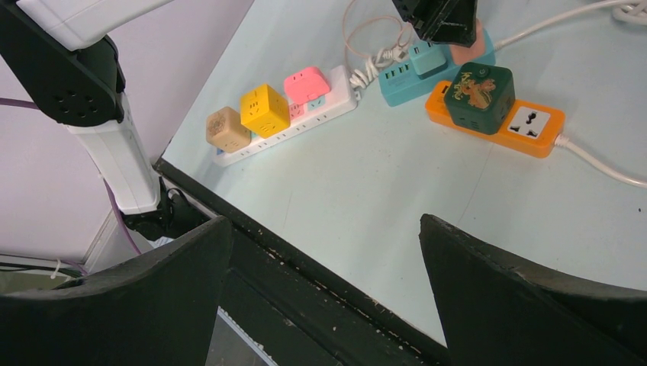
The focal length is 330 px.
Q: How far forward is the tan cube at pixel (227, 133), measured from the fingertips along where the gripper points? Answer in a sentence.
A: The forward offset of the tan cube at pixel (227, 133) from the gripper's fingertips along the gripper's axis is 335 millimeters.
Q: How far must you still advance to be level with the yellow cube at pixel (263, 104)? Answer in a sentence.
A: The fingertips would come level with the yellow cube at pixel (263, 104) after a forward move of 349 millimeters.
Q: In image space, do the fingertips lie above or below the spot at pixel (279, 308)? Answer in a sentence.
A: The fingertips appear above the spot at pixel (279, 308) in the image.
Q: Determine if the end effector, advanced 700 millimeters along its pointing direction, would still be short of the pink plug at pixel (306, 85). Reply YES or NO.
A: NO
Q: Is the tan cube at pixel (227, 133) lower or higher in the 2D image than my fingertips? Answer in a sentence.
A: The tan cube at pixel (227, 133) is higher in the 2D image.
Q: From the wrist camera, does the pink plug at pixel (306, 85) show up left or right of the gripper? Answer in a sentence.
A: To line up with the pink plug at pixel (306, 85), the gripper must shift left.
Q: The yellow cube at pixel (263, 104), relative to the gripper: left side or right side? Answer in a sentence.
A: Relative to the gripper, the yellow cube at pixel (263, 104) is on the left.
